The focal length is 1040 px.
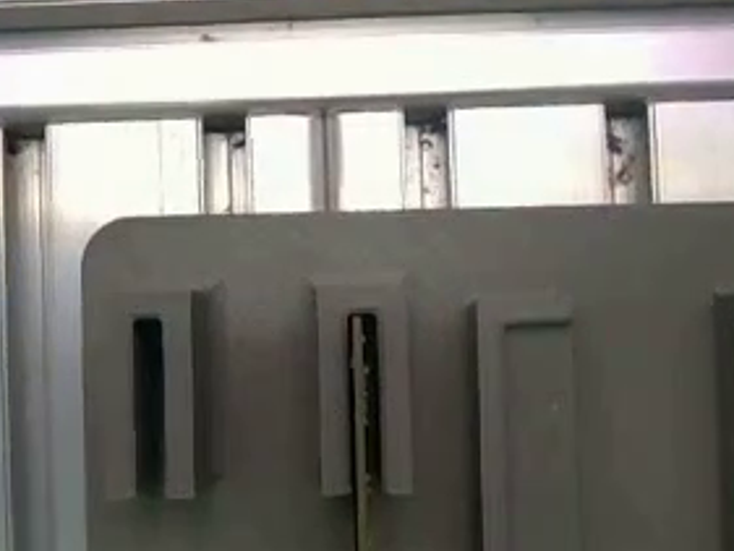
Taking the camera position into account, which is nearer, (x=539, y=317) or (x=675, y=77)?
(x=539, y=317)

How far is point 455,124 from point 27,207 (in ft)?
0.285

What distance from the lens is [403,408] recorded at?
0.184 meters

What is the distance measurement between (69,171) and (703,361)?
128mm

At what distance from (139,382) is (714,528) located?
0.361 ft

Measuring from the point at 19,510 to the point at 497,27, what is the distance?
13.5cm

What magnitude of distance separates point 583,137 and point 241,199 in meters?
0.069

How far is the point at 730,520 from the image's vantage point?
19.5 cm

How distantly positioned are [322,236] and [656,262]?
63 millimetres

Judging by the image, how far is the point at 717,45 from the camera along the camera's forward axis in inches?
8.27

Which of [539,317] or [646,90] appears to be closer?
[539,317]

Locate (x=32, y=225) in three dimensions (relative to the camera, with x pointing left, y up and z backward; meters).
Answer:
(0.067, 0.010, -0.204)

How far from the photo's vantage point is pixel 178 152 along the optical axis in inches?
8.01

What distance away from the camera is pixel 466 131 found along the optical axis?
8.13 inches

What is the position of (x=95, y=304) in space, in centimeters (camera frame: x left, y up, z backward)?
(5.2, -0.5, -19.4)

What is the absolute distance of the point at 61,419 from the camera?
0.200 m

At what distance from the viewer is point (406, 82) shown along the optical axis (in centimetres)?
20.7

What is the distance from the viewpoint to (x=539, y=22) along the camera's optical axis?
0.209 m

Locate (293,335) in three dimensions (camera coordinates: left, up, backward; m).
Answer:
(0.014, -0.011, -0.195)

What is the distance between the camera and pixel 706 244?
199 millimetres
